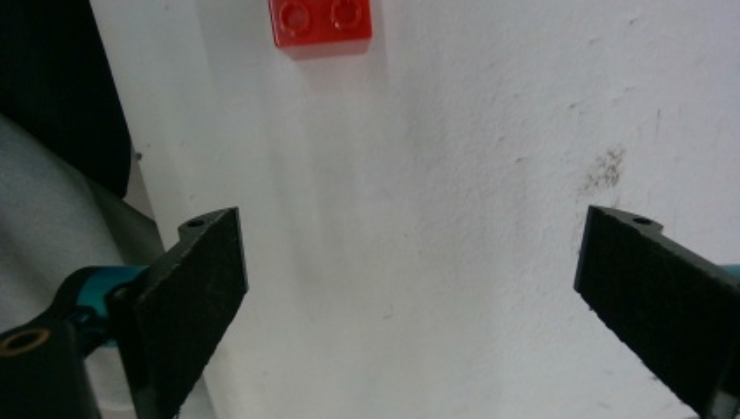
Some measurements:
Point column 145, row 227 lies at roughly 28.9 centimetres from the camera.
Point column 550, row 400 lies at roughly 21.9 centimetres from the camera.
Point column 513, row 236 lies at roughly 18.9 centimetres from the camera.
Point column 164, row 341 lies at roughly 6.6 centimetres from the camera.
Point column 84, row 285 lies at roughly 7.3 centimetres from the camera.
